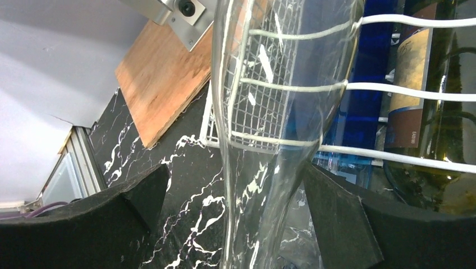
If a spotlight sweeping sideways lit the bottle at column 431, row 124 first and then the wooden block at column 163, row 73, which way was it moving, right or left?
left
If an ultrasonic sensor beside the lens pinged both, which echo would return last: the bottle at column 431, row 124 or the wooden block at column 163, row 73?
the wooden block
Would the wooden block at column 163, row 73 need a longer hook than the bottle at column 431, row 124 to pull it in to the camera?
yes
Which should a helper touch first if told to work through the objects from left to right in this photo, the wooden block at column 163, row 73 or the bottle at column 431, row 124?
the wooden block
